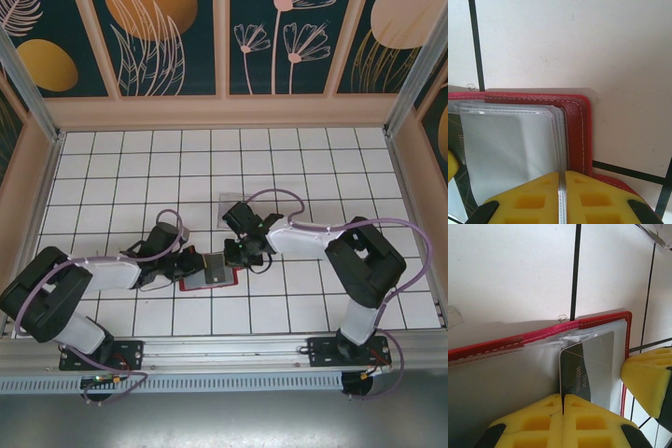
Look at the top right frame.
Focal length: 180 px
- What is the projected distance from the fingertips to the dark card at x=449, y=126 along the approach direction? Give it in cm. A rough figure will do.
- 3 cm
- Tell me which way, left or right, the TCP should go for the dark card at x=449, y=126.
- left
